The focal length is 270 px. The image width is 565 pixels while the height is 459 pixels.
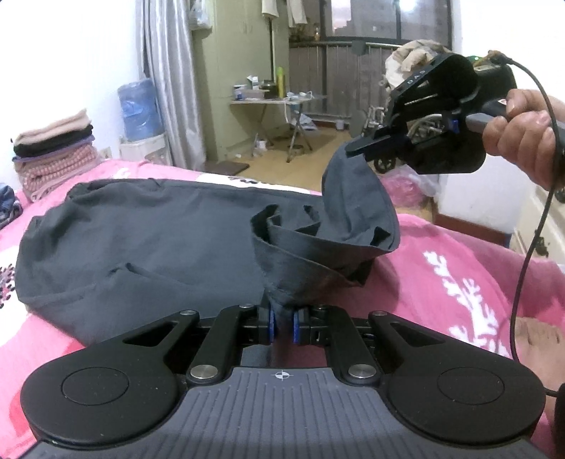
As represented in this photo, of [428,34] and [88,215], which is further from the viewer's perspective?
[428,34]

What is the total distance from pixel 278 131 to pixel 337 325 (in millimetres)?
2486

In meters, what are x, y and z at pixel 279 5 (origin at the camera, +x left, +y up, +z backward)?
(0.028, 2.057, -1.832)

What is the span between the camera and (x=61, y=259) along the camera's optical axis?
0.757ft

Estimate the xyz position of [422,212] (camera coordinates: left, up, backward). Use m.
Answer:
(-0.710, 0.087, -1.235)

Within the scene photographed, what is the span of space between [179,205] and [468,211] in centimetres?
124.2

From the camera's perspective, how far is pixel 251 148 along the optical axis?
2.171 metres

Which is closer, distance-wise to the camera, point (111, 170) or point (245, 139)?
point (111, 170)

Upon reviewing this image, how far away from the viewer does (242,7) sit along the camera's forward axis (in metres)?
1.581

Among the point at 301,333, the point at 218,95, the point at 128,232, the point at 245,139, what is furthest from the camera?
the point at 245,139

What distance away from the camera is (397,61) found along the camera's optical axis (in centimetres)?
114.3

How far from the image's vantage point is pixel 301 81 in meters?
2.749

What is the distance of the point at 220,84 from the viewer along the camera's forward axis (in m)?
1.739

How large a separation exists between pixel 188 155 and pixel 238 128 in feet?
1.841

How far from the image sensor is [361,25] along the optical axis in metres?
2.203

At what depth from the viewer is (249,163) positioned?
6.385 feet

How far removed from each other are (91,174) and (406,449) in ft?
2.365

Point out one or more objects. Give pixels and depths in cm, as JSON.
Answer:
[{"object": "grey garment", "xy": [140, 240], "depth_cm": 27.5}, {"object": "bed", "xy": [461, 268], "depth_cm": 22.8}]
